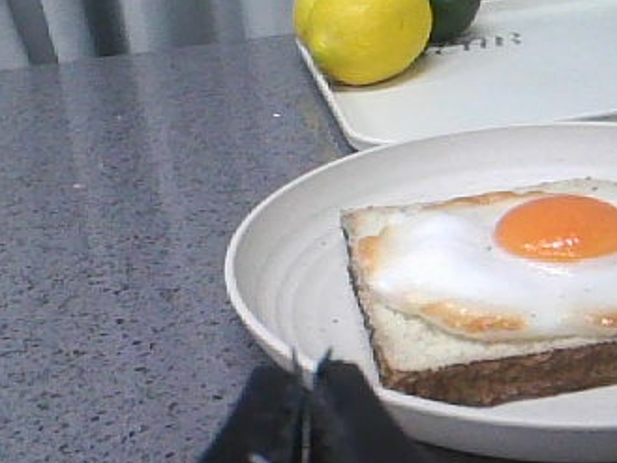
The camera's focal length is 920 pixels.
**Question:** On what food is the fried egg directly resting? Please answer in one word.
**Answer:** Bread

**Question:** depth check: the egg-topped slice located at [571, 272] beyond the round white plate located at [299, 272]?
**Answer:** no

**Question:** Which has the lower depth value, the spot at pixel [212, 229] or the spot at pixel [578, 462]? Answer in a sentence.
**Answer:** That would be the spot at pixel [578, 462].

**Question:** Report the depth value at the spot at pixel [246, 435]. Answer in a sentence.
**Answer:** I'd say 9.9 cm.

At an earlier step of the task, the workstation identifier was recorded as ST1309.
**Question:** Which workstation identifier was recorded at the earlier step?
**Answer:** Workstation identifier ST1309

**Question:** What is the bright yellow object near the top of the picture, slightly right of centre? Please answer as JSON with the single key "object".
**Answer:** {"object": "lemon"}

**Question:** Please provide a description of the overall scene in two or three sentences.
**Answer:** A white plate holding a slice of bread topped with a fried egg rests on a grey speckled surface. Behind it is a white tray with a yellow lemon and a dark green object on it. The dark tips of a gripper are visible at the bottom edge of the picture.

